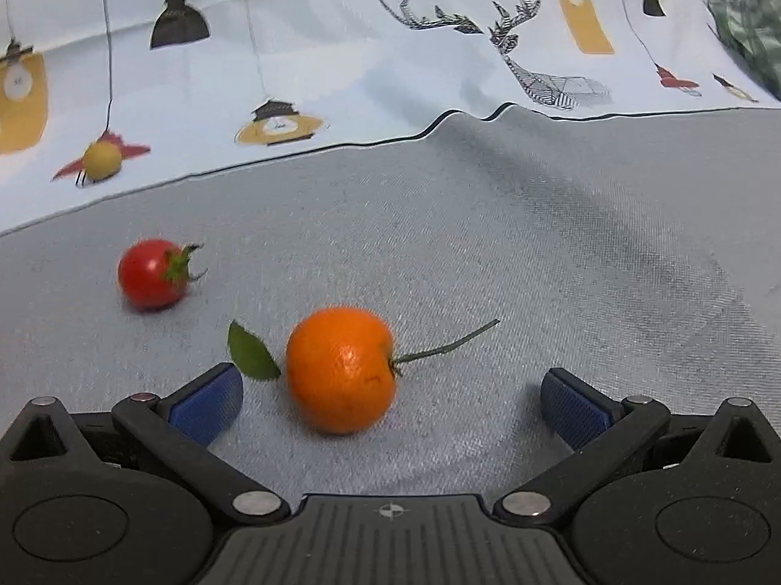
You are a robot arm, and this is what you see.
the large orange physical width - 0.031 meters
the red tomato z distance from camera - 0.165 meters
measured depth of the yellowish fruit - 0.255 meters
